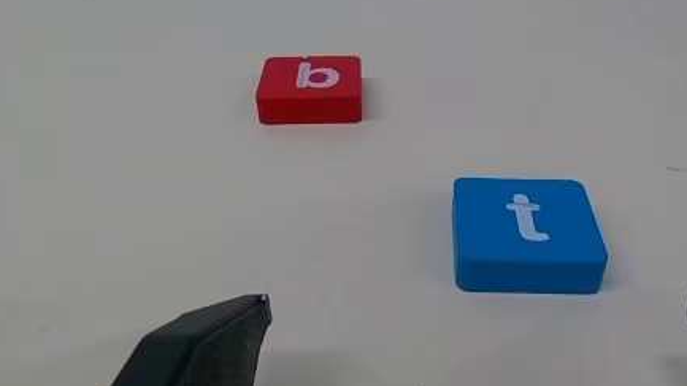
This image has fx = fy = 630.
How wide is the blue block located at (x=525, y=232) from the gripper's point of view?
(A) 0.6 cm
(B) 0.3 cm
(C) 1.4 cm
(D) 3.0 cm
D
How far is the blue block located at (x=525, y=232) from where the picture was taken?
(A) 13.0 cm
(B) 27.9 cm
A
